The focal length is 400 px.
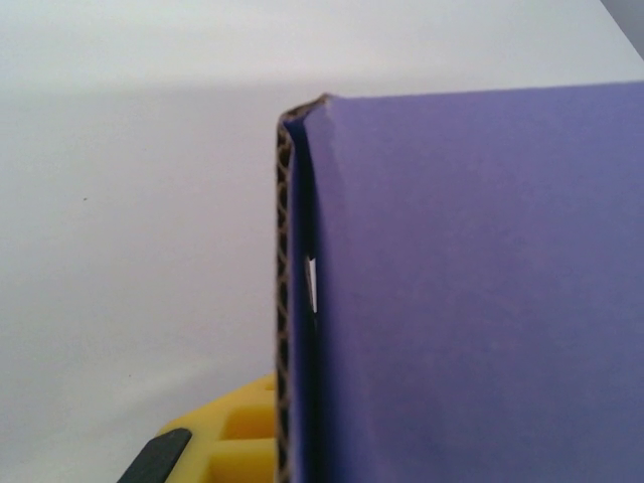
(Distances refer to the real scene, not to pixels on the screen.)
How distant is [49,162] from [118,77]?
0.062 meters

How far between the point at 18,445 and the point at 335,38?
0.295 metres

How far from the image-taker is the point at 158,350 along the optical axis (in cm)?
16.8

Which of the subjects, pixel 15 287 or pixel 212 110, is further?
pixel 212 110

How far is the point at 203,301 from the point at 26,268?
73 millimetres

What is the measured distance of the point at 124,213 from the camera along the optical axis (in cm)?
18.6

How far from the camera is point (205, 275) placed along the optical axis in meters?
0.189

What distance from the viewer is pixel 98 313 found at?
0.544ft

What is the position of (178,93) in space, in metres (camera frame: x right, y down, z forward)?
(-0.080, -0.084, 0.223)

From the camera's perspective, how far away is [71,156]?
0.187 m

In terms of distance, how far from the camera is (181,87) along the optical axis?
22.5cm

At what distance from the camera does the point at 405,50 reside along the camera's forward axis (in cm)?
31.7

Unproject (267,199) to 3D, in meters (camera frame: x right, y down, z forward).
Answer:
(-0.028, -0.023, 0.217)

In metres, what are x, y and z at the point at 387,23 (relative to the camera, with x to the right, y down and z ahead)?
(0.057, -0.179, 0.322)

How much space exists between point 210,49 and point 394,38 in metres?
0.155

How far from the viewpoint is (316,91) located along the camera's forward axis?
0.263 metres

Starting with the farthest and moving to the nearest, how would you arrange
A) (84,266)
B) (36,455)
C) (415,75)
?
(415,75) > (84,266) > (36,455)

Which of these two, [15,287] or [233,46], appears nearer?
[15,287]

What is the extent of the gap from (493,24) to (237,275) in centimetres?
36.8

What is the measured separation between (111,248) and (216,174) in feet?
0.213

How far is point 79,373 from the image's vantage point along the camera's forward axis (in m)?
0.155

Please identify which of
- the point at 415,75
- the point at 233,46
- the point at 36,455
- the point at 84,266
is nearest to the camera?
the point at 36,455

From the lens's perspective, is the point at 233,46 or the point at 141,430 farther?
the point at 233,46
